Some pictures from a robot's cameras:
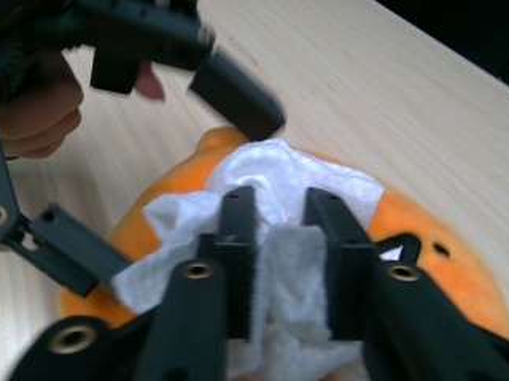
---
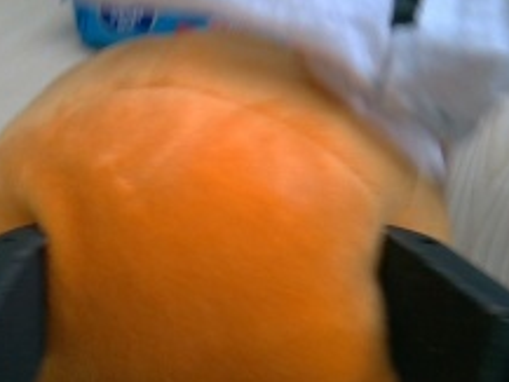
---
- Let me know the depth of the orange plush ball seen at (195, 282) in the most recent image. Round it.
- approx. 0.07 metres
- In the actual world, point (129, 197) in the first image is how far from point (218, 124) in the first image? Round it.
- approx. 0.10 metres
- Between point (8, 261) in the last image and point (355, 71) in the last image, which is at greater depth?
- point (355, 71) in the last image
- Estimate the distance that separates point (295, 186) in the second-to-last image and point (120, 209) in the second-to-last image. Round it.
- approx. 0.14 metres
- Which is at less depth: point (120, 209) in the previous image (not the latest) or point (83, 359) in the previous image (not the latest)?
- point (83, 359) in the previous image (not the latest)
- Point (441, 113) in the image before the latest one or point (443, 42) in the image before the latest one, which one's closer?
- point (441, 113) in the image before the latest one
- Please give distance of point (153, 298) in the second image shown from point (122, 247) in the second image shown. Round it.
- approx. 0.01 metres
